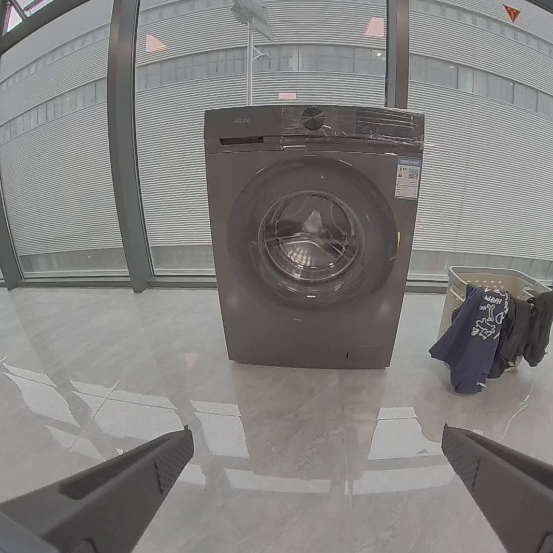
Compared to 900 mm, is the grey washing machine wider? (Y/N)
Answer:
N.
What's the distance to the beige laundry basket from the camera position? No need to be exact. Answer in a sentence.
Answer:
Relative to the camera, the beige laundry basket sits at a depth of 990 mm.
